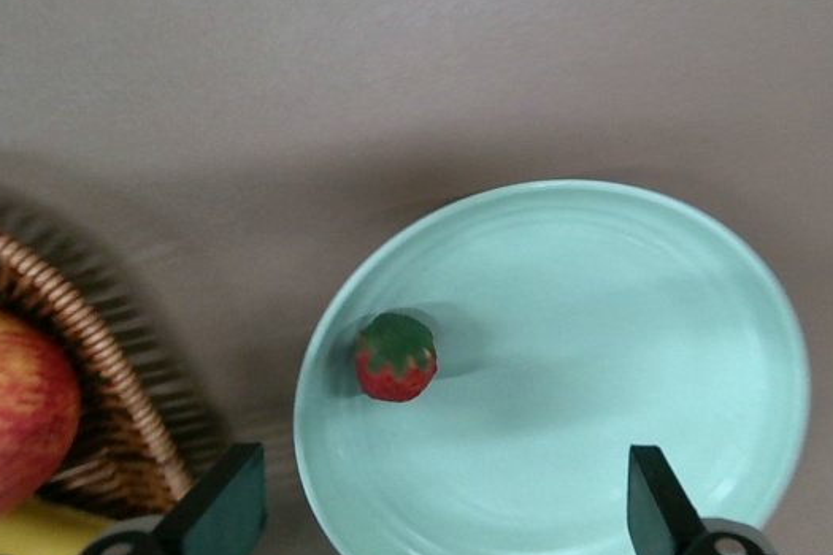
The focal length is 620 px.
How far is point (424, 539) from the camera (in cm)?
26.1
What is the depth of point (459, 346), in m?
0.25
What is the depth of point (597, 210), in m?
0.23
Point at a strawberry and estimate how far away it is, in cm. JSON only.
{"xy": [397, 355], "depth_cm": 22.0}
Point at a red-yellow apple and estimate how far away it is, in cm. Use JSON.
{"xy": [15, 401], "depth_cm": 18.8}
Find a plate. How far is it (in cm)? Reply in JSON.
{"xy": [610, 314], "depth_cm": 25.0}
